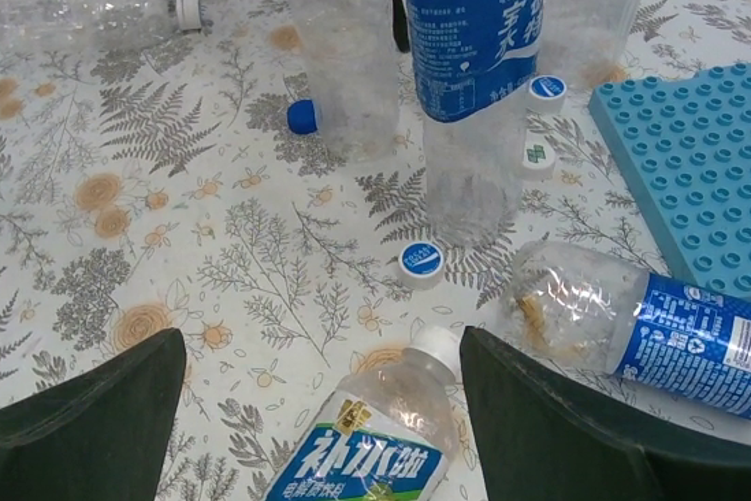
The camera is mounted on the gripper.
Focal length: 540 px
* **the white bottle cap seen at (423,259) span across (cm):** 2.9
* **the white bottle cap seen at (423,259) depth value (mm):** 348
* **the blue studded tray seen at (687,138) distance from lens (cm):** 36.6
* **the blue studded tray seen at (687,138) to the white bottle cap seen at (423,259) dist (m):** 0.204
